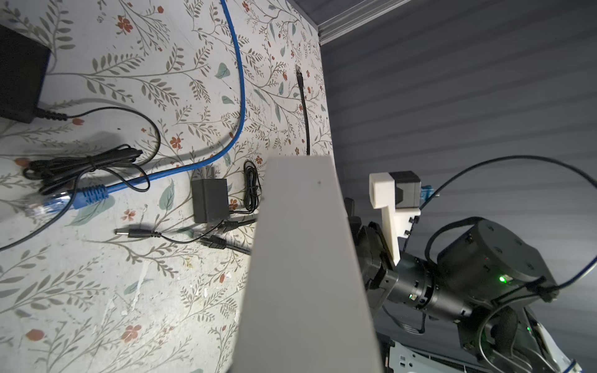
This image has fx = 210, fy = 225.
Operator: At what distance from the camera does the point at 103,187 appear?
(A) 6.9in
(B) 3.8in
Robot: A
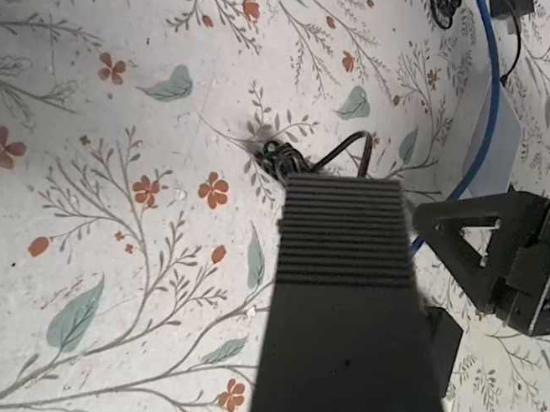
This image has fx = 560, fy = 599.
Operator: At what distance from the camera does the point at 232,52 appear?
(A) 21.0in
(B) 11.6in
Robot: B
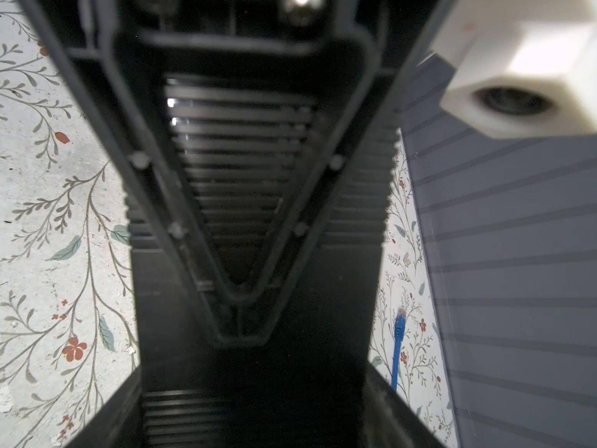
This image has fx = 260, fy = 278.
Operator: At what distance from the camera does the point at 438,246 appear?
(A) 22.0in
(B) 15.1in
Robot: A
